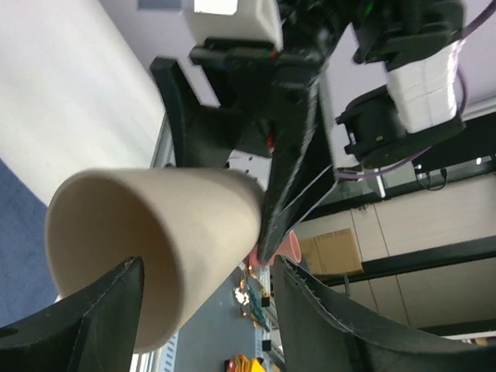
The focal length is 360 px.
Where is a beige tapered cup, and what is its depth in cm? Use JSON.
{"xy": [191, 219], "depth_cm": 15.7}
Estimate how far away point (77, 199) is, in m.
0.18
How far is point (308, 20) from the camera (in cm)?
23.2
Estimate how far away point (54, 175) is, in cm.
45.1
